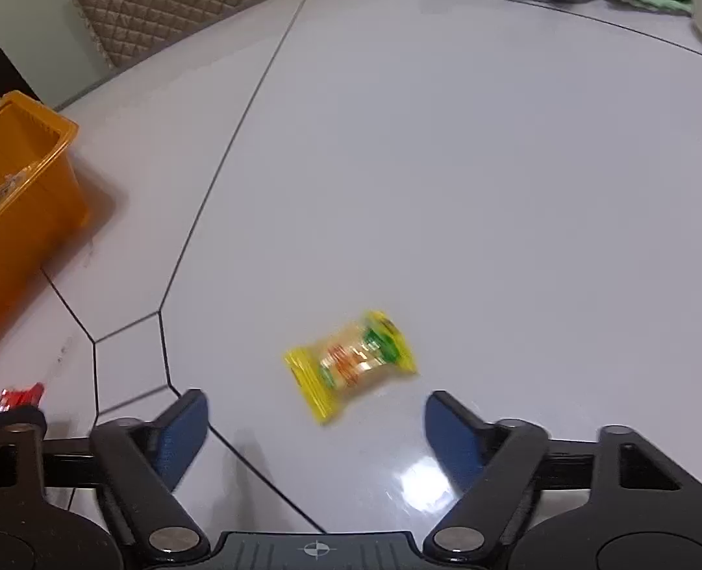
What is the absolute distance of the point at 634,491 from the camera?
0.210 ft

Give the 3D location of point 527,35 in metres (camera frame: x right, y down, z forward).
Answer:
(0.127, -0.174, 0.293)

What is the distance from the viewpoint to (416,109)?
0.274 metres

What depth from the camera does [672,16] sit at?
0.274 meters

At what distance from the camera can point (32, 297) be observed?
10.83 inches

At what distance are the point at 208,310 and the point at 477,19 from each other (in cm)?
28.5

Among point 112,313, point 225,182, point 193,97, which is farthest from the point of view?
point 193,97

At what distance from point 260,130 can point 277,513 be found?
233 millimetres

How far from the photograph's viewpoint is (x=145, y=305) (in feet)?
0.800

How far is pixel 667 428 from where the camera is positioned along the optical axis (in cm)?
14.7

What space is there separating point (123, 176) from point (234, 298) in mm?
163

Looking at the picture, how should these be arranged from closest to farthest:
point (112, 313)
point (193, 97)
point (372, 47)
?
point (112, 313), point (372, 47), point (193, 97)

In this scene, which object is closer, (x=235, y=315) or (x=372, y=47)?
(x=235, y=315)

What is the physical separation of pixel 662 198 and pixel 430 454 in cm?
16.3

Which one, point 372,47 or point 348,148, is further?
point 372,47

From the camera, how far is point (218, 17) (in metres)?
0.446

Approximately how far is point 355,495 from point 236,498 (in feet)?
0.160

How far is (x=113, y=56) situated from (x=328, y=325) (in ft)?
3.289

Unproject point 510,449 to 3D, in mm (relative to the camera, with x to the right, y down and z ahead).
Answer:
(31, 31, 86)

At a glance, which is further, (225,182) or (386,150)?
(225,182)

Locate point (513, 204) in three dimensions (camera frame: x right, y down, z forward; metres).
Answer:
(0.077, -0.038, 0.219)

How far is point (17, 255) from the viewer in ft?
0.863

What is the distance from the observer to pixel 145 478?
71mm
